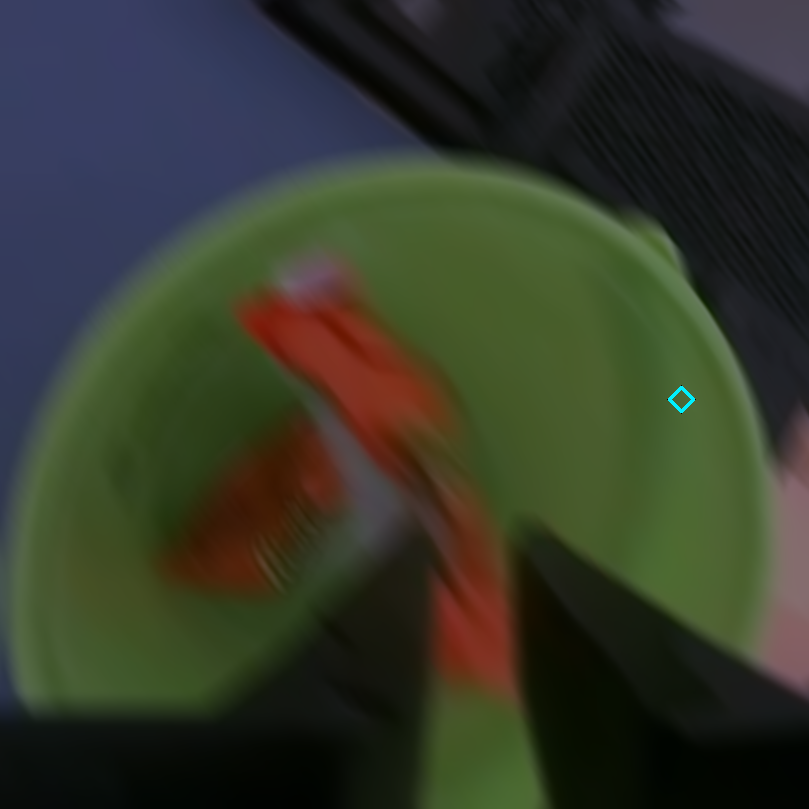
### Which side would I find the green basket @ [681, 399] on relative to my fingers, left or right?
right

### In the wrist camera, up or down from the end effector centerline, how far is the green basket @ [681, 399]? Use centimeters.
up by 0.4

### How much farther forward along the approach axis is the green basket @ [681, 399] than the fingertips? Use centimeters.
5.7

